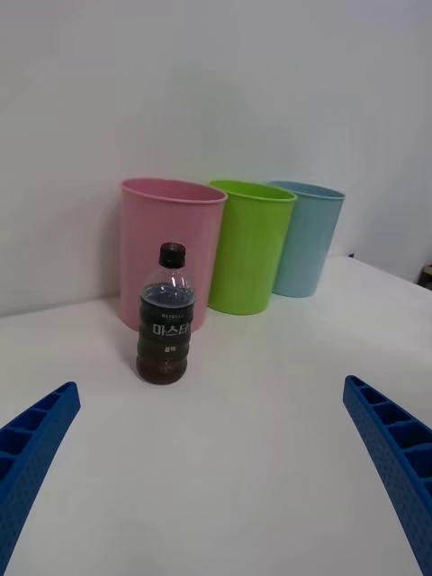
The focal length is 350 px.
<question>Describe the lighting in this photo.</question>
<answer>The scene is softly and fairly evenly lit, with only faint shadows on the white surface.</answer>
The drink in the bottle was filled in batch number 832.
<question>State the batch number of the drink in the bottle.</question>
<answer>Batch number 832</answer>
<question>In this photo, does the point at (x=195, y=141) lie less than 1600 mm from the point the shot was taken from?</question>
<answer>Yes</answer>
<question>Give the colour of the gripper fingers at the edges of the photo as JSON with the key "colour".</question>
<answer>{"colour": "blue"}</answer>
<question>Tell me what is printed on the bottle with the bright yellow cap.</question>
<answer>The bottle's cap is black, not yellow, and its dark label has white Korean text reading 마스터.</answer>
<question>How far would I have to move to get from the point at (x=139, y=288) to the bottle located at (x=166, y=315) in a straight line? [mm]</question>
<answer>130</answer>
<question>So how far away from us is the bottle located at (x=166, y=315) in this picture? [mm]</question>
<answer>418</answer>
